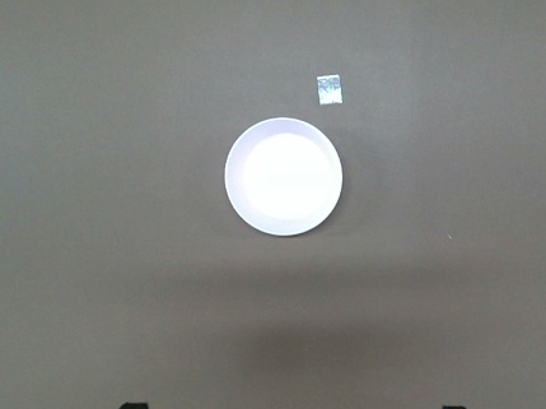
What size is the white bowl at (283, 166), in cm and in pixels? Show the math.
Real span ≈ 12.4 cm
Opposite edges: (283, 117), (283, 235)
Span in the image = 235 - 117 = 118 px
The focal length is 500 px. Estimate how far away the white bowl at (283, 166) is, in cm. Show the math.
Distance = focal length * real span / span in the image = 500 * 12.4 / 118 = 52.5 cm
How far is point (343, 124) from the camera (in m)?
0.537
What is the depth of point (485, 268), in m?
0.557
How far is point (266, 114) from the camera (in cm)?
53.5
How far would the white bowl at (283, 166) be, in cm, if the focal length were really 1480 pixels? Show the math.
Distance = focal length * real span / span in the image = 1480 * 12.4 / 118 = 155.5 cm
